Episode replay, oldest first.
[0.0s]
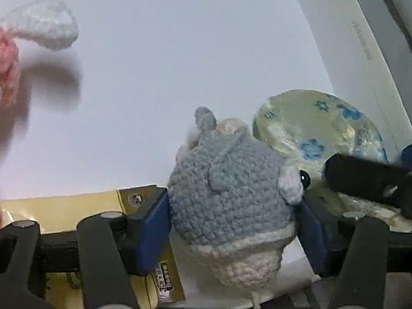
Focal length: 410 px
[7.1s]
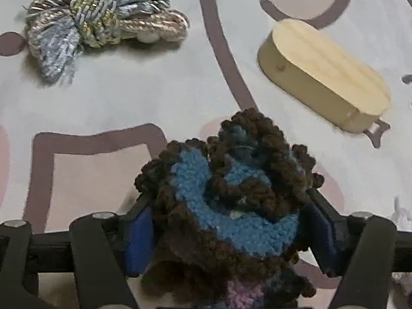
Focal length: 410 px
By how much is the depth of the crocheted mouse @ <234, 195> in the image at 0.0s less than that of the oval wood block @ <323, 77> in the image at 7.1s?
11.6 centimeters.
